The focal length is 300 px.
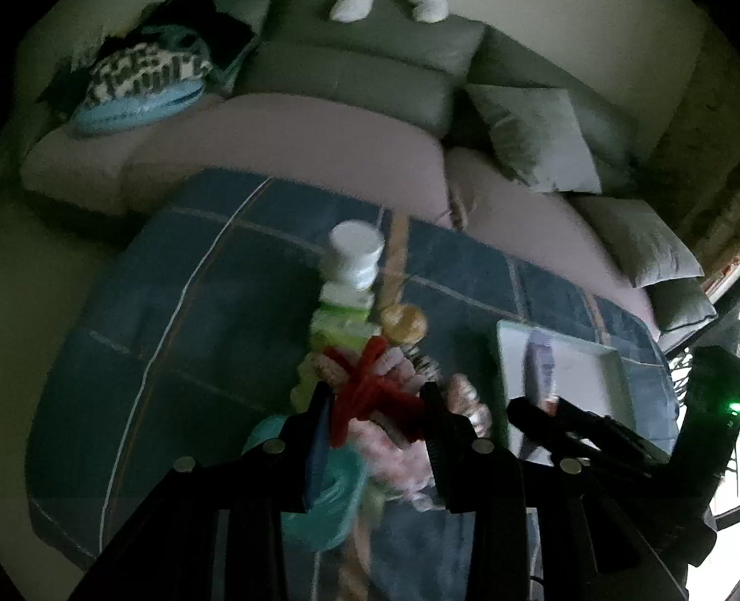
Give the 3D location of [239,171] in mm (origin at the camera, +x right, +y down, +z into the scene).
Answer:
(-224, -223, 449)

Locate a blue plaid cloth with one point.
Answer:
(190,296)

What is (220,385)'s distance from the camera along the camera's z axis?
0.245 meters

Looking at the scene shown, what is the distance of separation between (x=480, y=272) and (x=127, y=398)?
1.564ft

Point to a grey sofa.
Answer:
[376,71]

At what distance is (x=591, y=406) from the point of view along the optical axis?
0.333 m

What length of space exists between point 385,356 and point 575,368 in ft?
1.309

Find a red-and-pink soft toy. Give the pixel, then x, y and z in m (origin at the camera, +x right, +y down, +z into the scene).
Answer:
(371, 384), at (0.000, 0.031, 0.109)

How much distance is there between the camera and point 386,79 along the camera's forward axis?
0.761 metres

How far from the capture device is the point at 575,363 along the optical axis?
14.72 inches

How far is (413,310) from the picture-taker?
0.338 metres

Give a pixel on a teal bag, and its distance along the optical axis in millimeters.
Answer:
(322, 510), 148 millimeters

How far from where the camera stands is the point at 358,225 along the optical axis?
28.4 centimetres

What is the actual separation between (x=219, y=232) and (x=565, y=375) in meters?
0.511

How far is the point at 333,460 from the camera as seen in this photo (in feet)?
0.552

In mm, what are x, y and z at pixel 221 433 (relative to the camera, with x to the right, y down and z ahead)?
(-129, 114, 219)

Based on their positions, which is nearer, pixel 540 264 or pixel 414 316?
pixel 414 316

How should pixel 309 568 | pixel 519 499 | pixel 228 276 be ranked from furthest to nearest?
pixel 228 276 > pixel 309 568 > pixel 519 499

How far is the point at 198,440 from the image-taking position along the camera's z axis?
0.208 m

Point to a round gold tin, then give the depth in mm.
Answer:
(405, 320), 327 mm

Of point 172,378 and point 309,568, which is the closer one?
point 309,568

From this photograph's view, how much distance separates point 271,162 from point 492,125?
0.640m
